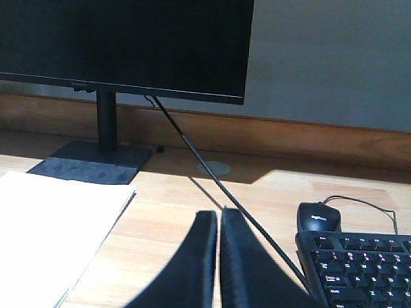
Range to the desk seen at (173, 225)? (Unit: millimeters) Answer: Approximately 556 millimeters.
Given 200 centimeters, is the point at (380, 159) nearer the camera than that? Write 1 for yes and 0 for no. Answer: 1
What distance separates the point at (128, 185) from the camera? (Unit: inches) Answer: Roughly 25.3 inches from the viewpoint.
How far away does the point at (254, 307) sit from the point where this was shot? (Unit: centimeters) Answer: Depth: 6.8 centimeters.
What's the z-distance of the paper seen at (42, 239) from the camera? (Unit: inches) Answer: The paper seen at (42, 239) sits about 19.5 inches away.
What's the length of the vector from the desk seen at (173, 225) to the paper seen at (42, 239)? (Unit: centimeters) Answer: I get 17.0 centimeters.
